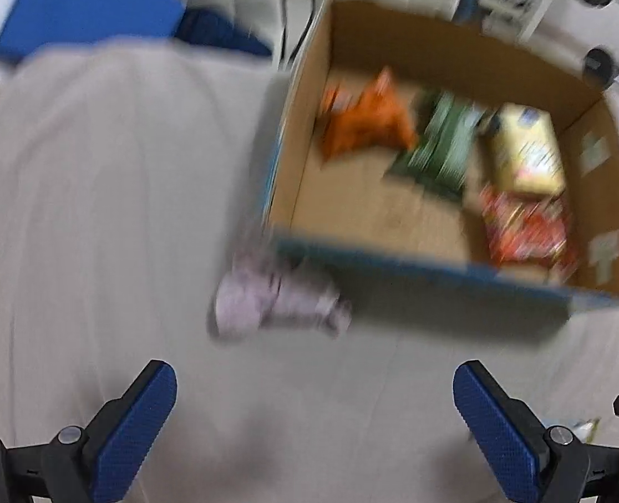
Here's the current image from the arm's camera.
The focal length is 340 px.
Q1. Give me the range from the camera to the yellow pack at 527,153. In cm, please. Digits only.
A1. 28.7

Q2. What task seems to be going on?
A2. The robot seems to be moving items into or out of an open cardboard box.

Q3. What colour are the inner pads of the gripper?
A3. Blue

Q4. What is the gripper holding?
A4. Nothing

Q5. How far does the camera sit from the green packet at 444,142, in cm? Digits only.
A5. 29.7

